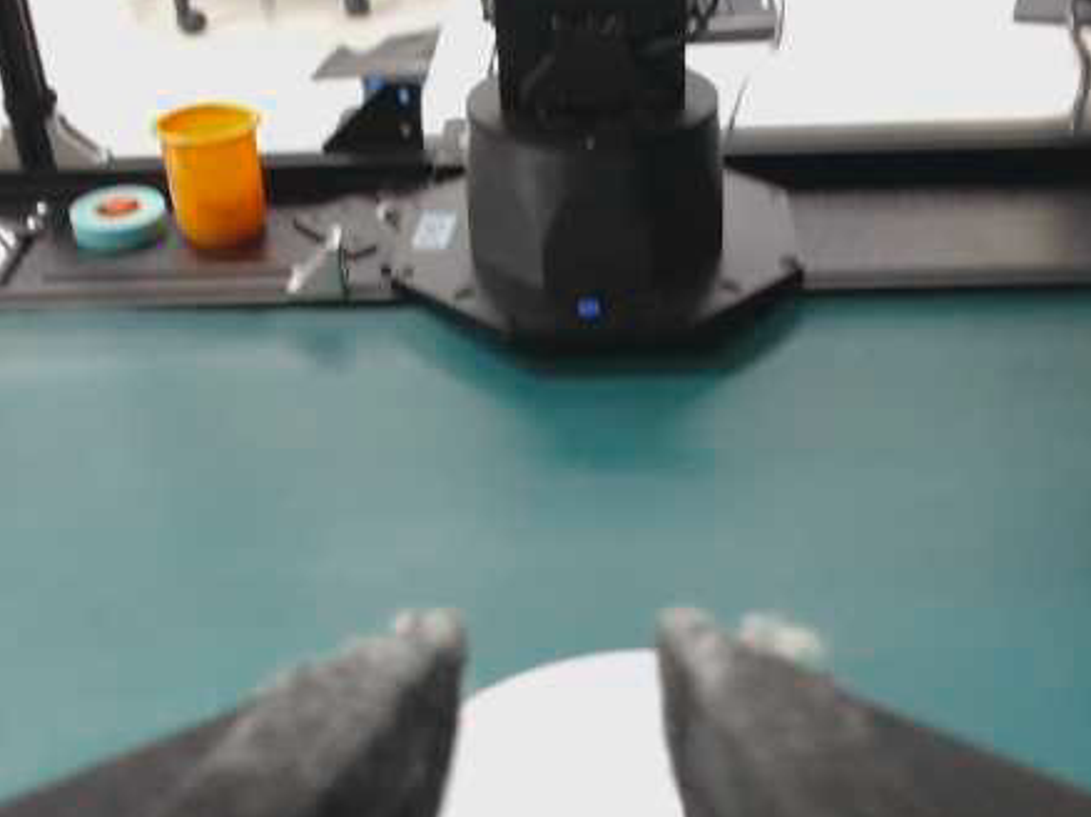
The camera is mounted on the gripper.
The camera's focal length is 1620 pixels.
Would a 6 cm slot accommodate the yellow cup widthwise?
Answer: Yes
Need depth of the yellow cup from the camera. Roughly is fine. Answer in a sentence.
Answer: Its depth is about 85 cm.
